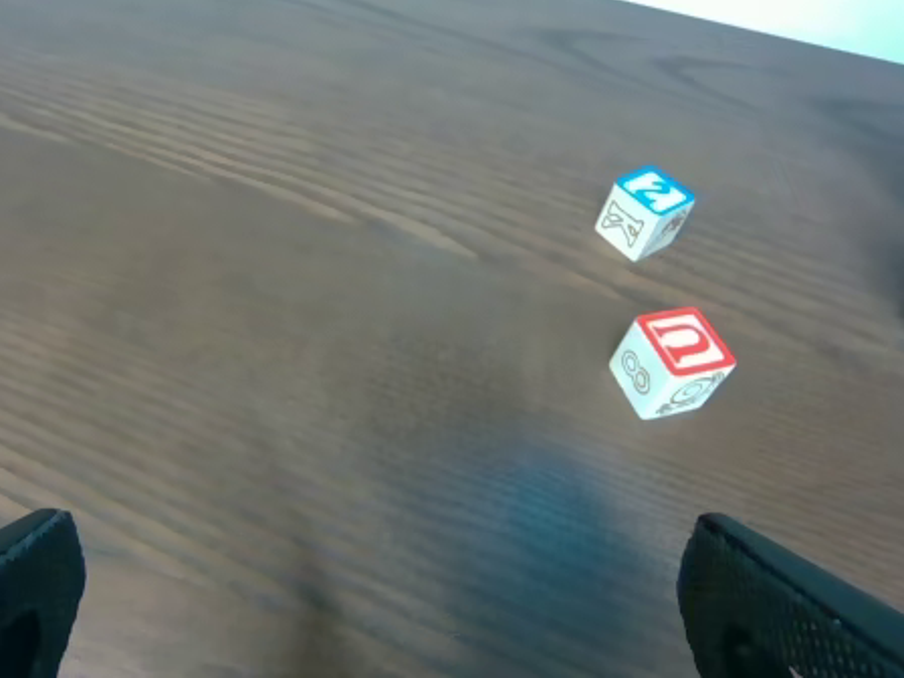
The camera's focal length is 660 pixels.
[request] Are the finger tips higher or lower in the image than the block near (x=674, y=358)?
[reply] Lower
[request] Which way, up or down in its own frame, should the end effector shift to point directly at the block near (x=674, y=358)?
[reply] Down
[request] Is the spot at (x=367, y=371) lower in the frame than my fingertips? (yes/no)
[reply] No
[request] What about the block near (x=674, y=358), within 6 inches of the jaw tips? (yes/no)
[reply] No
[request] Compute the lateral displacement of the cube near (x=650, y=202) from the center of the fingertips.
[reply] Right by 5.1 inches
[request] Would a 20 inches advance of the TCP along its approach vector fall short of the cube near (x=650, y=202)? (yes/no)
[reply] No
